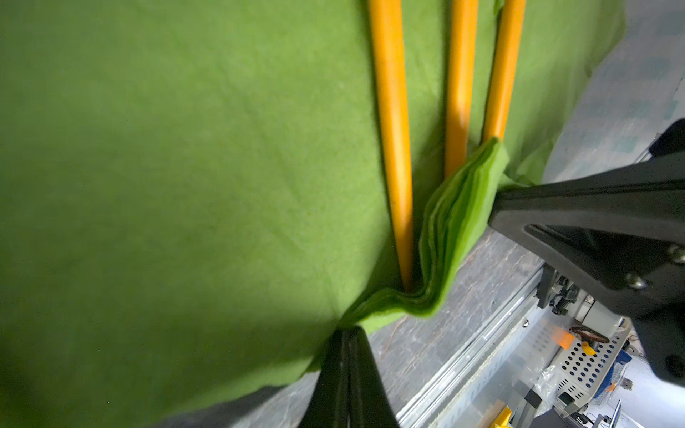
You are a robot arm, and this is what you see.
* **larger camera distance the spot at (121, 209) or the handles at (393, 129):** The handles at (393, 129).
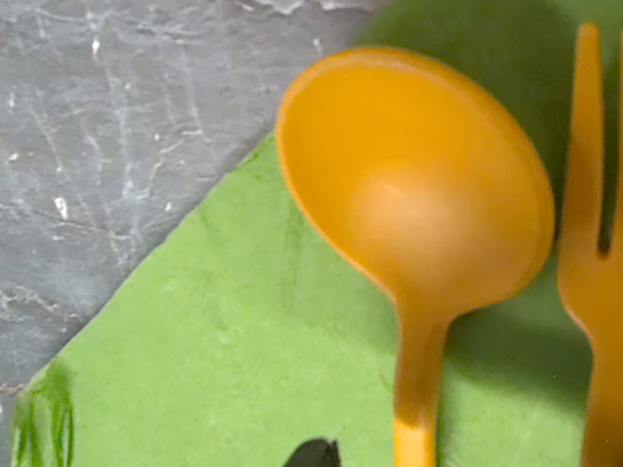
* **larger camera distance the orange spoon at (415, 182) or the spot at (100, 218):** The spot at (100, 218).
